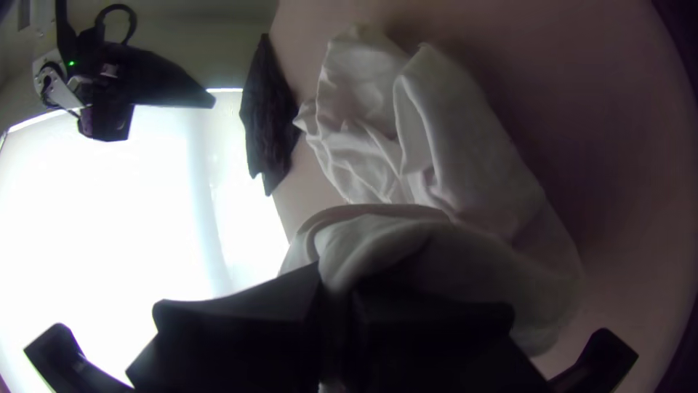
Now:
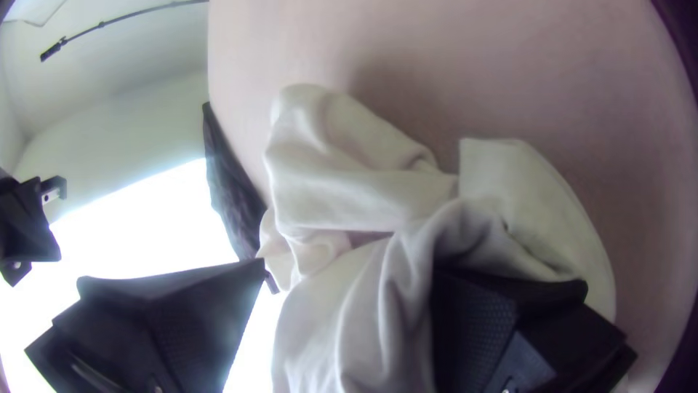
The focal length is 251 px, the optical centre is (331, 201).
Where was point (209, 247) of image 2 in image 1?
[228, 153]
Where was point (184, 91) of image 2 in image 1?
[238, 32]
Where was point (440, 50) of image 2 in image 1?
[422, 8]
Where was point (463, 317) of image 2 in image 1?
on the gripper
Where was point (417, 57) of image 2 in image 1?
[414, 10]
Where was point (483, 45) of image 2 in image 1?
[436, 7]
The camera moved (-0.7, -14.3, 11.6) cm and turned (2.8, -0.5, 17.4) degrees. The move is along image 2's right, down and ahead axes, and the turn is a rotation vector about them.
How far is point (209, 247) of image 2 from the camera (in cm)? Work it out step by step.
In image 1: (228, 153)
Lens distortion: too large to triangulate
Depth by eye ~ 62.7 cm
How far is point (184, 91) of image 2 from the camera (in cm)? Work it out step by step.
In image 1: (238, 32)
Lens distortion: too large to triangulate
Depth by eye ~ 115.3 cm
